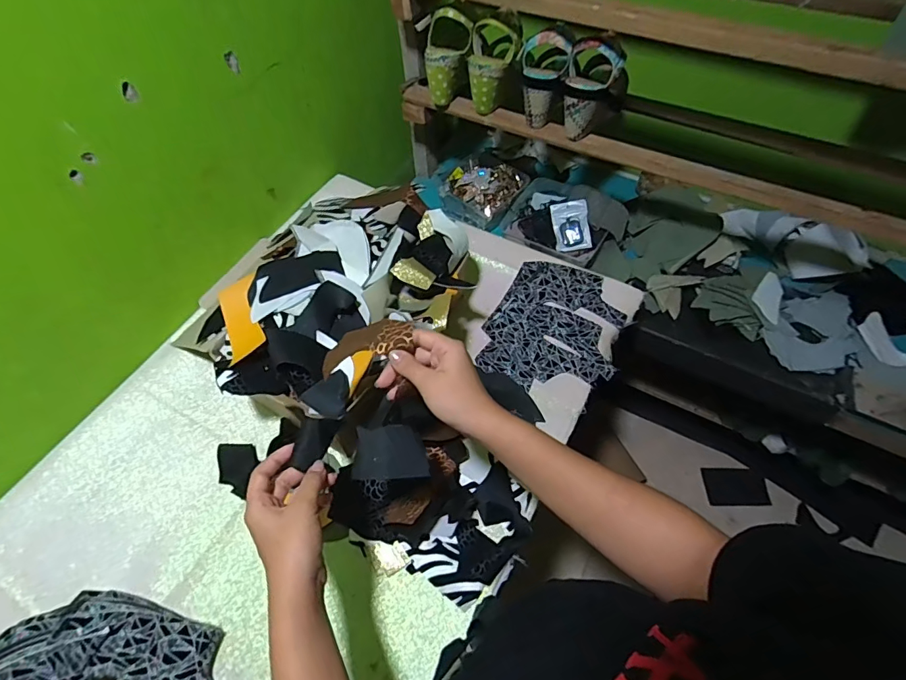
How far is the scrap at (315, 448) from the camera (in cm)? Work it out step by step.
Opposite edges: (327, 418), (300, 472)
True size ≈ 5.6 cm
Apparent size = √((327 - 300)² + (472 - 418)²) = 60 px
Focal length ≈ 460 px
Depth = focal length · true size / apparent size = 460 · 5.6 / 60 = 42.9 cm
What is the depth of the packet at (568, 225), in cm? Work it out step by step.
Opposite edges: (567, 201), (575, 251)
True size ≈ 10.3 cm
Apparent size = √((575 - 567)² + (251 - 201)²) = 51 px
Depth = focal length · true size / apparent size = 460 · 10.3 / 51 = 92.9 cm
